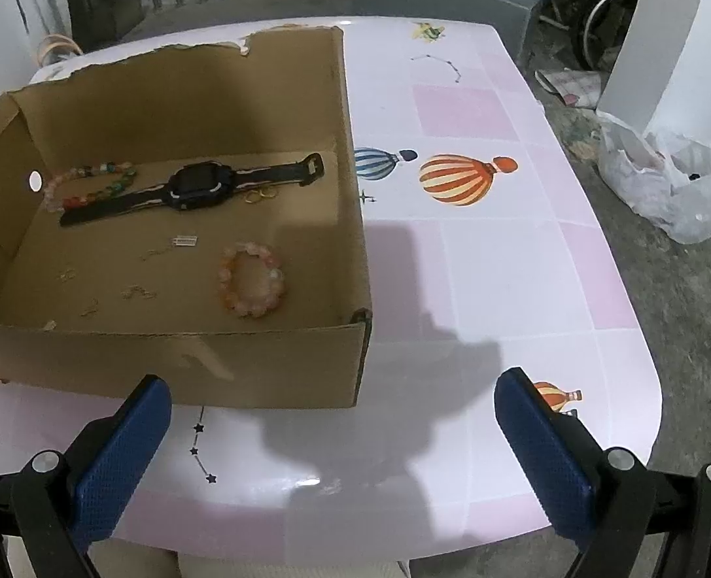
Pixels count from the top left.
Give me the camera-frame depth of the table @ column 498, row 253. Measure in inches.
10.9 inches
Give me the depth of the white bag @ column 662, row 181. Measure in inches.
34.8 inches
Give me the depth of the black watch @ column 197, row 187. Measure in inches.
11.1 inches
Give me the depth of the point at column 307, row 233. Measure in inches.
11.1 inches
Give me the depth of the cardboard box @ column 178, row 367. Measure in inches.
5.8 inches
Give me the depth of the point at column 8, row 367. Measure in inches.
6.7 inches
